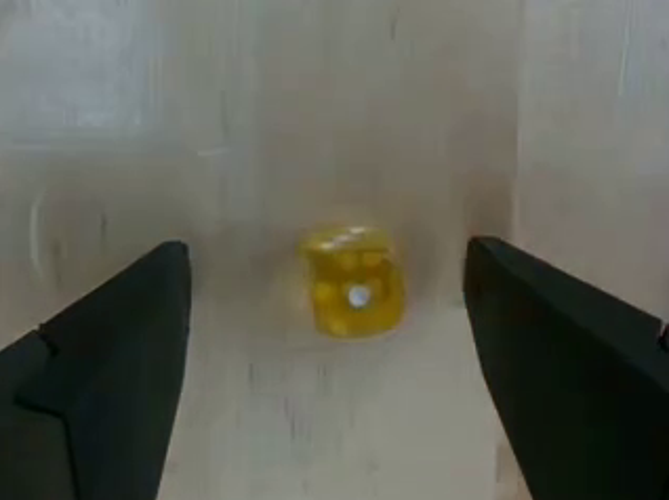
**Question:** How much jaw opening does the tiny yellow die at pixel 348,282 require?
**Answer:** 0.6 inches.

